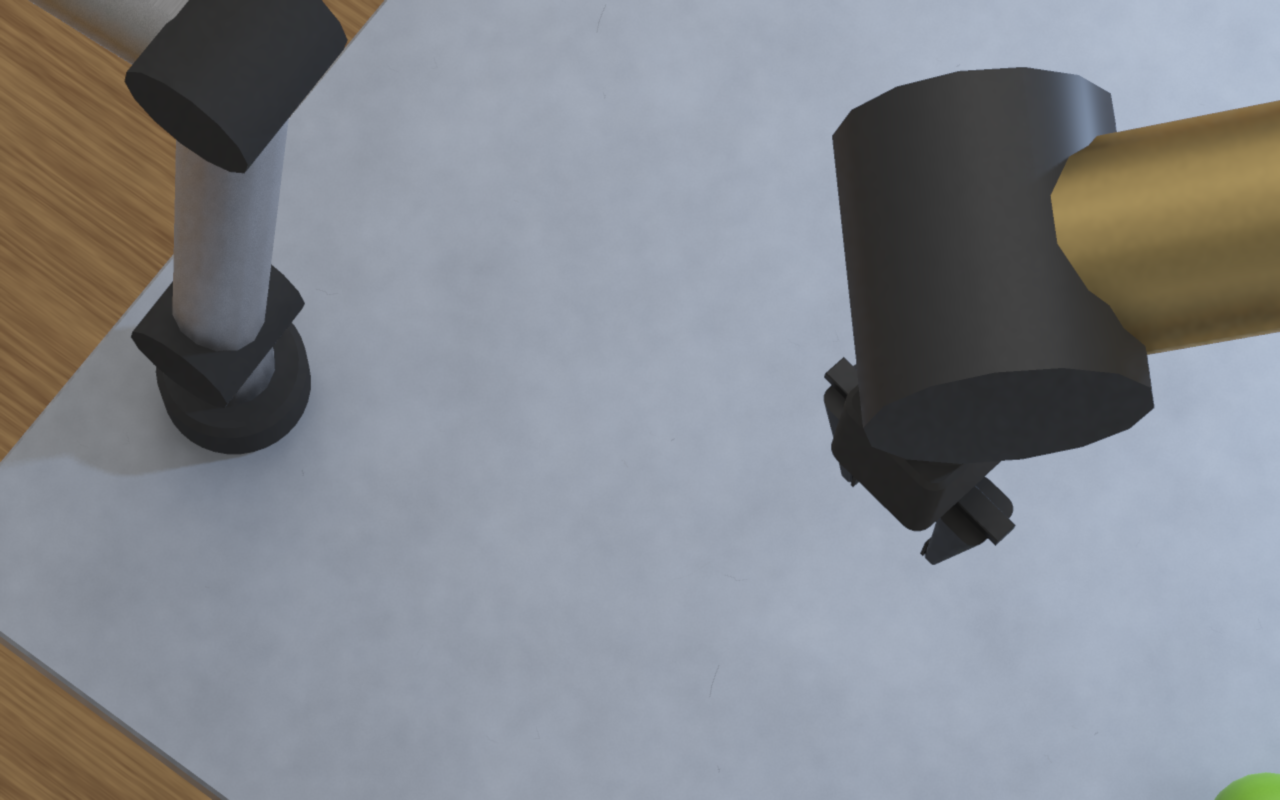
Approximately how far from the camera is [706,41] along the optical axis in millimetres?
1832

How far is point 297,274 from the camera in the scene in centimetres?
178.4

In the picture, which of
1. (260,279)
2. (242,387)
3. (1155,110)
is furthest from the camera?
(1155,110)

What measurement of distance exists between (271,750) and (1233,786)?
1.567 feet

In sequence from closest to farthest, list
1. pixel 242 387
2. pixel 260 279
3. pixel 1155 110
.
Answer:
pixel 260 279 < pixel 242 387 < pixel 1155 110

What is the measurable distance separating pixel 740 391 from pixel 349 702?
26.0cm

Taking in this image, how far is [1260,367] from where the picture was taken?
1777 millimetres

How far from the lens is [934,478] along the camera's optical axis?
1.33 meters

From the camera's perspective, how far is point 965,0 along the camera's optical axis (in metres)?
1.84

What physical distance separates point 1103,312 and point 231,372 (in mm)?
595

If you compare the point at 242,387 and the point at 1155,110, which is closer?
the point at 242,387

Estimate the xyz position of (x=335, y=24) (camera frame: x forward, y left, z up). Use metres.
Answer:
(1.294, 0.116, 0.143)

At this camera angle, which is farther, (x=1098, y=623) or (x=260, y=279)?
(x=1098, y=623)

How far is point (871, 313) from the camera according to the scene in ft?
3.91

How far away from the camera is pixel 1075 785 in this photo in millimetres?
1703

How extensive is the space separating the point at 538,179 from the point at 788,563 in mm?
249

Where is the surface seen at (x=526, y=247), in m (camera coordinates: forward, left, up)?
(1.792, 0.060, 0.081)

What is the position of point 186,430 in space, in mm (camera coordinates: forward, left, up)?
(1734, 232, -16)

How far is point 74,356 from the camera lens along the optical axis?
2455 millimetres

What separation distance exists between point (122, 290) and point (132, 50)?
118.1 centimetres

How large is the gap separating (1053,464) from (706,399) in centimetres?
18.3

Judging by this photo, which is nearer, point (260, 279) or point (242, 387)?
point (260, 279)

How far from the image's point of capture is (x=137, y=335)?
5.424 ft
